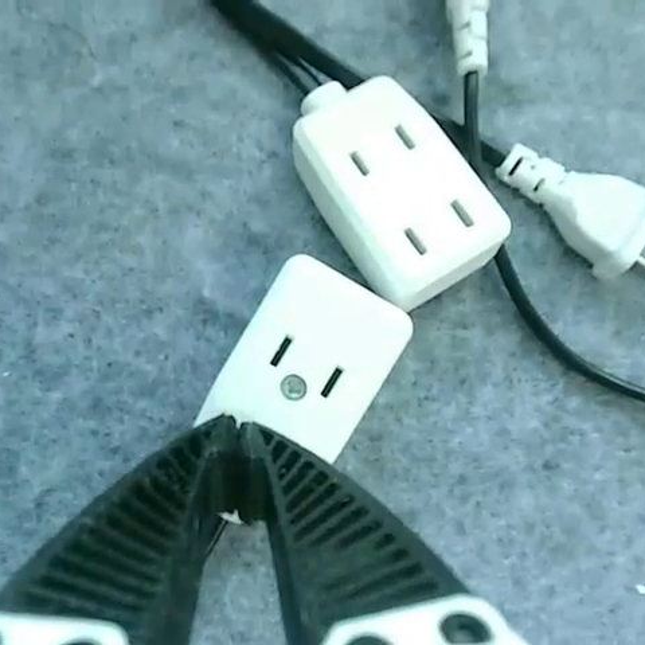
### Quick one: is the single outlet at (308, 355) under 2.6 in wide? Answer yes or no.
yes

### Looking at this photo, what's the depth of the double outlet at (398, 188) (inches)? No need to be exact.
roughly 5 in

